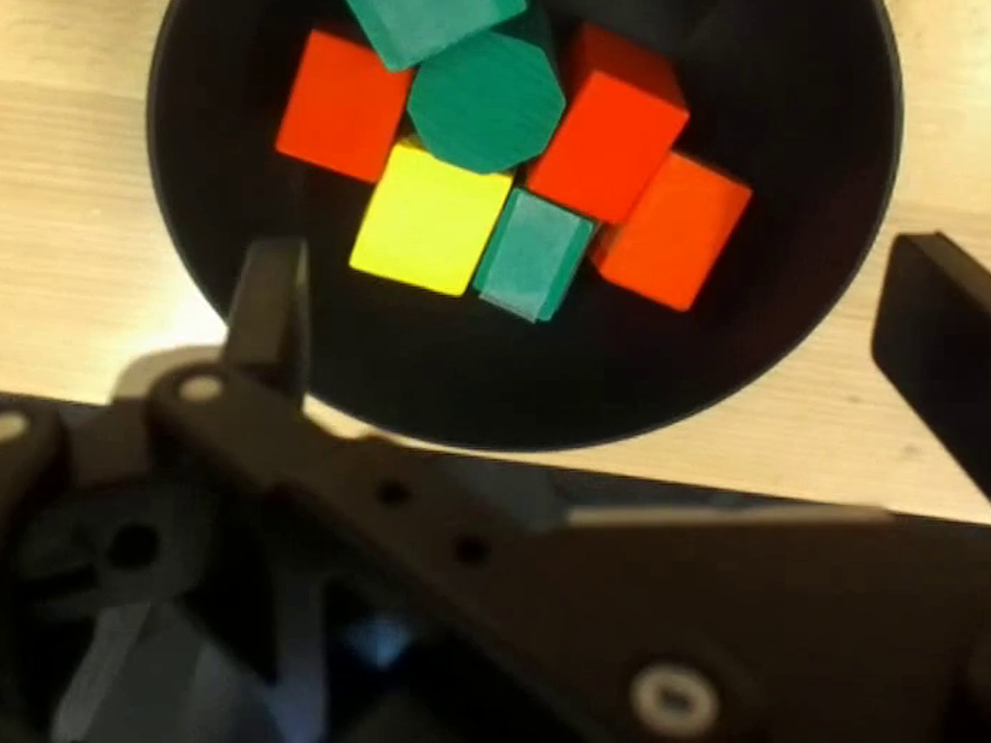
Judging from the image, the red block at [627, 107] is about 5 cm long.
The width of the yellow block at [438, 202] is 3 cm.
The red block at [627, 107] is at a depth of 26 cm.
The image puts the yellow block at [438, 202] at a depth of 28 cm.
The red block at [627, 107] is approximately 3 cm in width.
